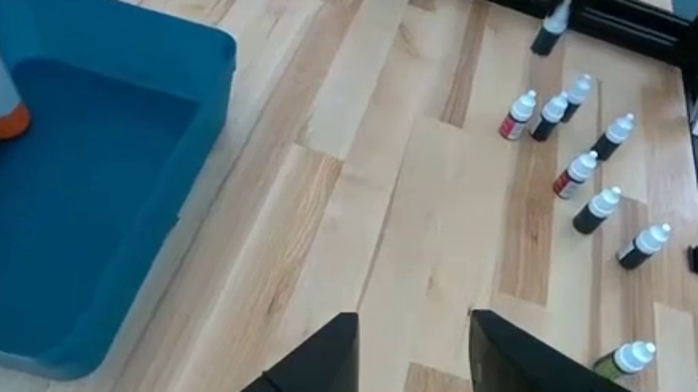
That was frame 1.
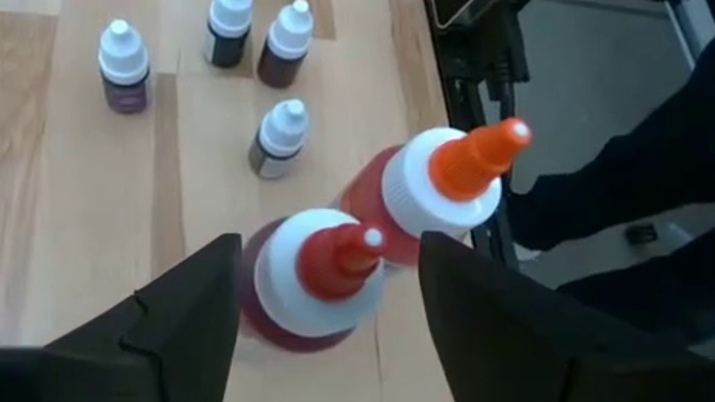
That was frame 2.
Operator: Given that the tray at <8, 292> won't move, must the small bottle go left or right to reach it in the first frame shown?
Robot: Left
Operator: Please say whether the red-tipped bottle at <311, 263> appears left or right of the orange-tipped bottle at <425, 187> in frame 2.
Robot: Left
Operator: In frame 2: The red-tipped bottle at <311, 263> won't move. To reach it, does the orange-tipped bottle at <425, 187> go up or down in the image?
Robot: Down
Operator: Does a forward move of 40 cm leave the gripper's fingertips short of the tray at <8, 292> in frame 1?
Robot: No
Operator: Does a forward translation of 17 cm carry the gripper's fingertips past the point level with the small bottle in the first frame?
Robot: No
